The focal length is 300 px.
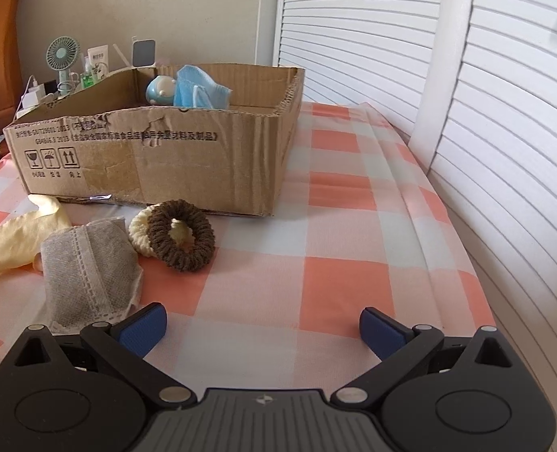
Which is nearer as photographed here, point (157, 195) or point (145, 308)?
point (145, 308)

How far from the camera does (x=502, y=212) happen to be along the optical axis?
25.2 centimetres

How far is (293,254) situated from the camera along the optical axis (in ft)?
0.621

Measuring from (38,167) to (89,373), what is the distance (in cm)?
22.9

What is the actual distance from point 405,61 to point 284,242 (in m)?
0.386

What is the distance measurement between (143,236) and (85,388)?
0.133 metres

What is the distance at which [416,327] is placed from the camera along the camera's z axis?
0.338 feet

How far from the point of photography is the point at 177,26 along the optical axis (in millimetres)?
776

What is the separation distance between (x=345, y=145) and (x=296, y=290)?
0.707ft

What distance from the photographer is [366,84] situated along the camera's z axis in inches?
19.78

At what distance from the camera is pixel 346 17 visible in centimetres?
50.3

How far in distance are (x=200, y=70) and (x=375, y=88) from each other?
1.201 feet

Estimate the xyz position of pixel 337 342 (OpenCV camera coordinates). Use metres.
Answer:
(0.030, 0.058, 0.141)

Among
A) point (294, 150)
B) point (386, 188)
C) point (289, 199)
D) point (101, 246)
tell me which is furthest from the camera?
point (294, 150)

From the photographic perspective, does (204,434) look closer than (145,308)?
Yes

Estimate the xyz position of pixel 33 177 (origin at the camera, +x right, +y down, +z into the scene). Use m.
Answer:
(-0.221, -0.047, 0.203)

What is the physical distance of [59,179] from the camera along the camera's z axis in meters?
0.202

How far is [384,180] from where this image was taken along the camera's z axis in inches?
10.72

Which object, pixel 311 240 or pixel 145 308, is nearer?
pixel 145 308

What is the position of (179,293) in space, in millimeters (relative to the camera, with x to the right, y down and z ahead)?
(-56, 38, 159)

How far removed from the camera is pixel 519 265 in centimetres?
23.3

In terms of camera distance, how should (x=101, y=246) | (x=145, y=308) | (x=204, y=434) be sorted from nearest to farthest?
(x=204, y=434), (x=145, y=308), (x=101, y=246)

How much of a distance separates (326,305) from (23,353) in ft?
0.470
